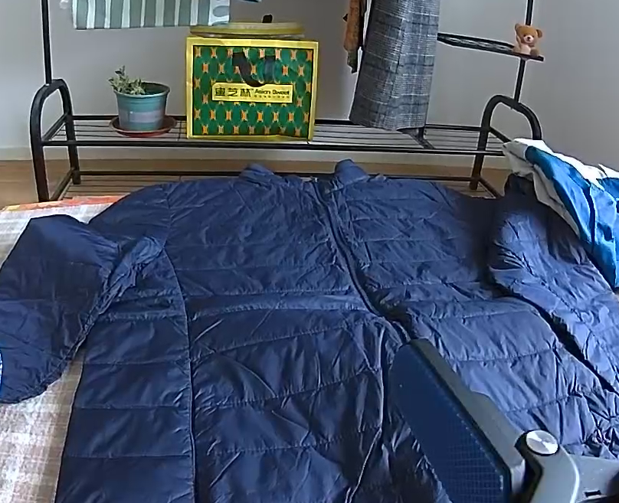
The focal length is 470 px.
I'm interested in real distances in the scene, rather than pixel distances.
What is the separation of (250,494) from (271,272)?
30.8cm

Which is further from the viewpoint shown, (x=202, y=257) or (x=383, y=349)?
(x=202, y=257)

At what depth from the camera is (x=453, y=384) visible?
0.333 feet

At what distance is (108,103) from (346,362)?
4.742ft

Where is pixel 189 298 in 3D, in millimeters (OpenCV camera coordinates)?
(-133, 54, 519)

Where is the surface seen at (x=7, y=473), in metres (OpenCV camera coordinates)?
(-0.245, 0.203, 0.317)

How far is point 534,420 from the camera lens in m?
0.402

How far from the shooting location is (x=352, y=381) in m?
0.420

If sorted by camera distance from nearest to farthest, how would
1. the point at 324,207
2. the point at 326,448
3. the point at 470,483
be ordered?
the point at 470,483
the point at 326,448
the point at 324,207

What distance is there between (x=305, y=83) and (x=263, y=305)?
2.751 ft

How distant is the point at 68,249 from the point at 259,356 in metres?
0.282

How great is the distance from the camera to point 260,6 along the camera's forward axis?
134.2 cm

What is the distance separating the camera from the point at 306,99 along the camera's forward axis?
1208mm

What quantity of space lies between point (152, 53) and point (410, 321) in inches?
54.25

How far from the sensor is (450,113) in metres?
1.749

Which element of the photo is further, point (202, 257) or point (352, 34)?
point (352, 34)

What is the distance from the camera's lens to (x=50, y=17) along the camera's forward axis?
105.0 centimetres

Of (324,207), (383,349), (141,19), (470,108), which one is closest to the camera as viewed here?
(383,349)

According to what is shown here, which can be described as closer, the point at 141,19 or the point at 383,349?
the point at 383,349

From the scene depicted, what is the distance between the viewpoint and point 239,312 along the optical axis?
0.493m

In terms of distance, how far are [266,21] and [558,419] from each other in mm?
1220

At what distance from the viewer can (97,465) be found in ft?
1.087

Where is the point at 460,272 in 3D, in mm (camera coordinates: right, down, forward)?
(209, 31, 632)
